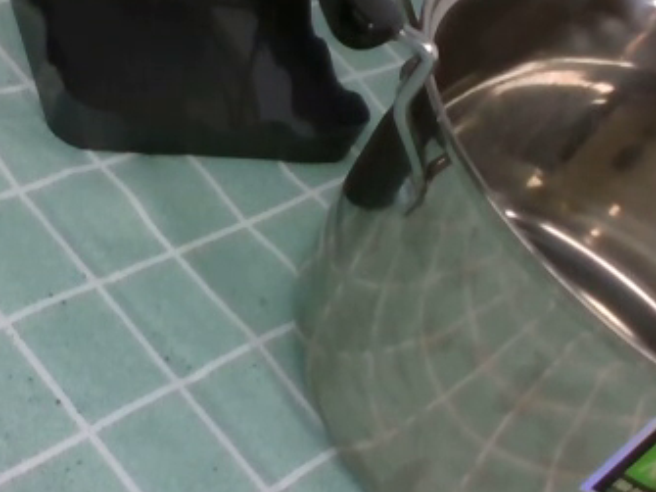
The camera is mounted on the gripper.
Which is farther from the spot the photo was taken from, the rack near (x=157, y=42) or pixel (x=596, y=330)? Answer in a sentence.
The rack near (x=157, y=42) is further.
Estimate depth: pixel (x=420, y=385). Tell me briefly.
About 36.8 centimeters.
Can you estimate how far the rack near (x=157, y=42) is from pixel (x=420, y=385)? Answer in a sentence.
It comes to 21.2 centimeters.
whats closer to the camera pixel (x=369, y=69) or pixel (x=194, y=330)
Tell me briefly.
Should be pixel (x=194, y=330).
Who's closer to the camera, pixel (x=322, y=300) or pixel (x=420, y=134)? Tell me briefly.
Going with pixel (x=420, y=134).
